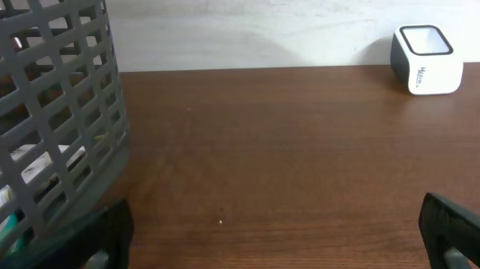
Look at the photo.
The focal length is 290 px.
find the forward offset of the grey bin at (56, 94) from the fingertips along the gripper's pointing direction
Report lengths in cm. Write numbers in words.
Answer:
fifteen centimetres
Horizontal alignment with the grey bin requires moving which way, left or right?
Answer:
left
